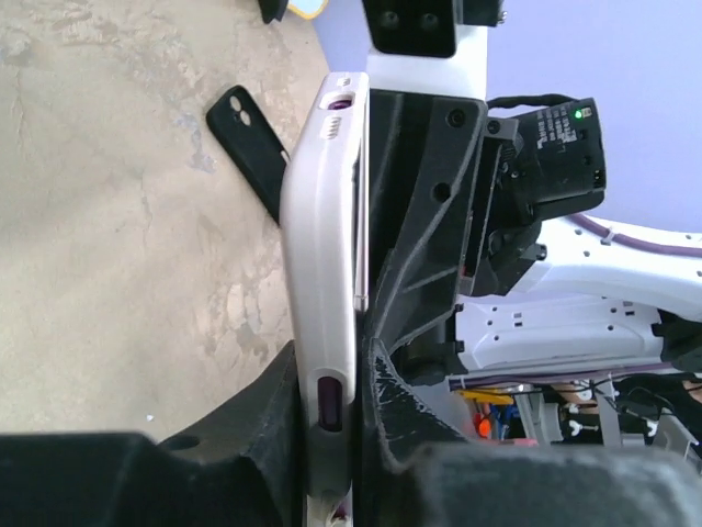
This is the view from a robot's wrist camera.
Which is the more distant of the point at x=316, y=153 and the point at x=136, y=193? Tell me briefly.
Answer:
The point at x=136, y=193 is the more distant one.
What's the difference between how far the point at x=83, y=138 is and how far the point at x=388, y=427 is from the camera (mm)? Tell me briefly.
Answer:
Roughly 261 millimetres farther from the camera.
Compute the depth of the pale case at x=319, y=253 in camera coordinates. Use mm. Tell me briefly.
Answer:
The depth is 82 millimetres.
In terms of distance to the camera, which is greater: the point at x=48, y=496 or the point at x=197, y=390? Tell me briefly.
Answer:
the point at x=197, y=390
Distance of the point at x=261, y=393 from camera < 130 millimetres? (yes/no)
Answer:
yes
